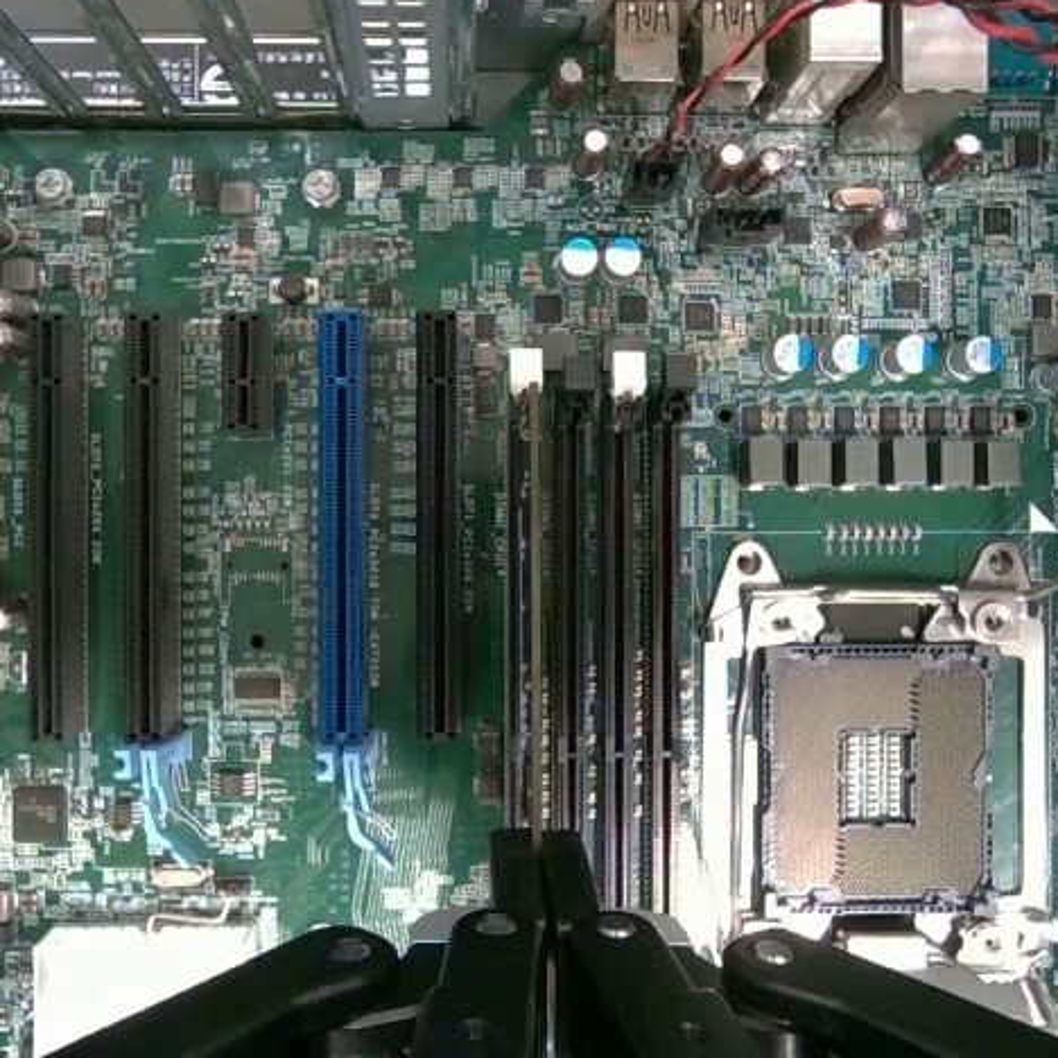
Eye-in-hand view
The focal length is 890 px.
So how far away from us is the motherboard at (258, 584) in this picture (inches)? 7.7 inches, roughly.
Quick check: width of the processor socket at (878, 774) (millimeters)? Around 48 millimeters, I'd say.
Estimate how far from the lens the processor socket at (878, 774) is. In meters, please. Roughly 0.195 meters.
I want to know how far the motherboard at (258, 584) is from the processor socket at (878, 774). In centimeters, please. About 14.2 centimeters.
